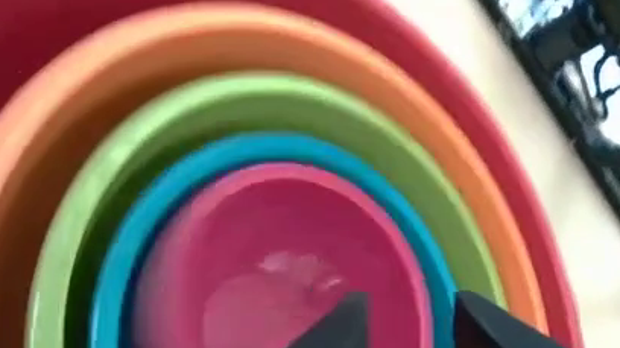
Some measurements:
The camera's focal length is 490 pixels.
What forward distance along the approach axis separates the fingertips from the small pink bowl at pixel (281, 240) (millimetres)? About 105 mm.
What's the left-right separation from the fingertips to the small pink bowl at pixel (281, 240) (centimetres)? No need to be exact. 5 cm to the left.
